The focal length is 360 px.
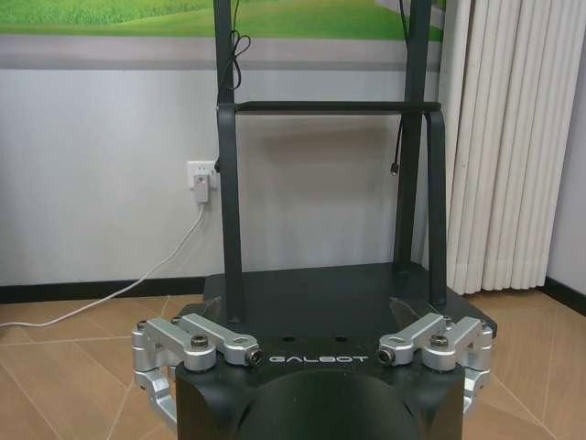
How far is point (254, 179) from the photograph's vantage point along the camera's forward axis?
1108 millimetres

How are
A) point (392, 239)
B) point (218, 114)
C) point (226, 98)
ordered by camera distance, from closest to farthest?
point (218, 114)
point (226, 98)
point (392, 239)

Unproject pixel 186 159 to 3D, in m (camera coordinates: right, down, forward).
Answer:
(-0.302, -0.187, 1.068)

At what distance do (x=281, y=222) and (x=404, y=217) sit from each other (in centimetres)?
37.7

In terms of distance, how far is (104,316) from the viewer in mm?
1036

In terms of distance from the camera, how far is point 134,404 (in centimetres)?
72.1

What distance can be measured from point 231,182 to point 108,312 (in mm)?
593

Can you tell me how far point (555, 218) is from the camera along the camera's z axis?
111.5cm

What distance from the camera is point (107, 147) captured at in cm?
103.4

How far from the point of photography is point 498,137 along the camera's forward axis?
1.013 meters

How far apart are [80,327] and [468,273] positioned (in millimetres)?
1141

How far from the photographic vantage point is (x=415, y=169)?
1027 mm

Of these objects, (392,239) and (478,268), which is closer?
(478,268)

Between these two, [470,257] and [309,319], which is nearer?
[309,319]

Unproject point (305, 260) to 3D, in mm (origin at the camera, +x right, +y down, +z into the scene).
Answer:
(58, 127, 1195)

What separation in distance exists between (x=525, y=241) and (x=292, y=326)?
0.788 meters

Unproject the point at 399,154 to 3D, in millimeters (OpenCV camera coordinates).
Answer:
(345, -210, 1104)

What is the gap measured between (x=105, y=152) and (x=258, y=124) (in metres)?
0.452

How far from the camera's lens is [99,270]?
1.126 m

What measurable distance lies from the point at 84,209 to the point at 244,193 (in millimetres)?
479

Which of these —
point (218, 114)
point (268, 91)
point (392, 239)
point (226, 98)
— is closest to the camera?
point (218, 114)

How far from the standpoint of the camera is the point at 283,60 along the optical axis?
1027mm

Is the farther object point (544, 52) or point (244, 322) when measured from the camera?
point (544, 52)
